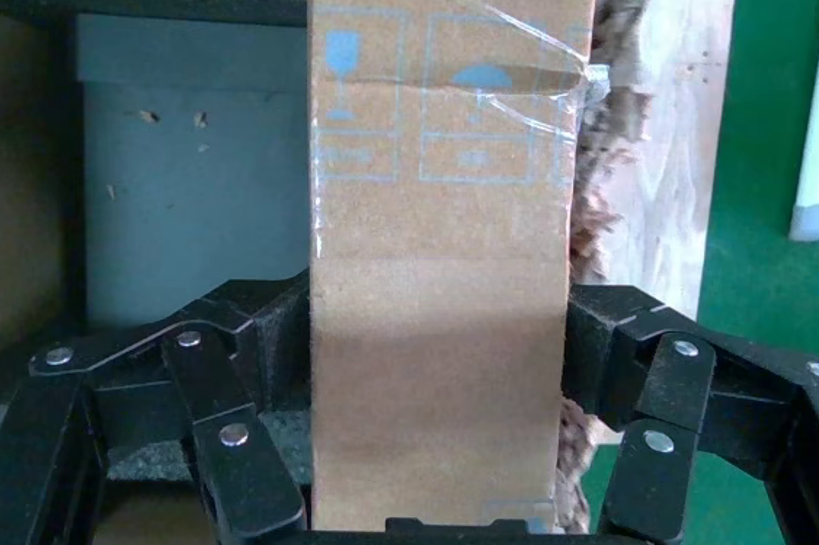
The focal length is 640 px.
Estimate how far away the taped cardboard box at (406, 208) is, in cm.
12.5
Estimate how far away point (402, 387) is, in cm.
13.0
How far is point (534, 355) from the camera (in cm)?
13.0
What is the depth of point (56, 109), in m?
0.446
